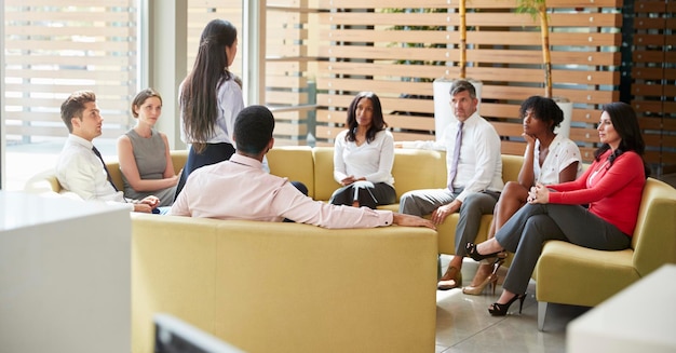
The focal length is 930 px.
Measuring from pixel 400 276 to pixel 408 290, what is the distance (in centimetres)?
7

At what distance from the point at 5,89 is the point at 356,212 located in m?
2.94

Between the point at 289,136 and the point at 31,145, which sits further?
the point at 289,136

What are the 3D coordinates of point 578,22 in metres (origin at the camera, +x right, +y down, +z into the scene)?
(2.35, -1.51, 9.11)

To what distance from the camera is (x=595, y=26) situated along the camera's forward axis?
9008 mm

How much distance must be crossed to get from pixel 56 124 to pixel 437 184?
2.75 metres

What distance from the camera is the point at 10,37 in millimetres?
5930

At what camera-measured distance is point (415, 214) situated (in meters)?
6.48

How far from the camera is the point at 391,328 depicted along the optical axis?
158 inches

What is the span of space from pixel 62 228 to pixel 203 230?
1335mm

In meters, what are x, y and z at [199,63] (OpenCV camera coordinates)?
(-0.83, -0.68, 5.55)

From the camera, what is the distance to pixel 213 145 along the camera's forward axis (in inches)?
219

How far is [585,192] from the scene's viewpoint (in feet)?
17.7

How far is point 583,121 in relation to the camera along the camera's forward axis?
30.1 feet

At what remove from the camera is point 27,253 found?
2.65 meters

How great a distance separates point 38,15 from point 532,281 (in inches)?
151

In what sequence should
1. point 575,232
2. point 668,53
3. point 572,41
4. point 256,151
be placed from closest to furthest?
point 256,151 < point 575,232 < point 572,41 < point 668,53

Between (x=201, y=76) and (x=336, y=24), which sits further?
(x=336, y=24)

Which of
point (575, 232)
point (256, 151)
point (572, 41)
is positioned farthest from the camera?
point (572, 41)

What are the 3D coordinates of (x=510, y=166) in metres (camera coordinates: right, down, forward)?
(1.24, -0.07, 6.74)

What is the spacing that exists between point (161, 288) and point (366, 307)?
2.98 feet

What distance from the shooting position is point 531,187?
5910mm

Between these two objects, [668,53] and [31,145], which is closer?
[31,145]
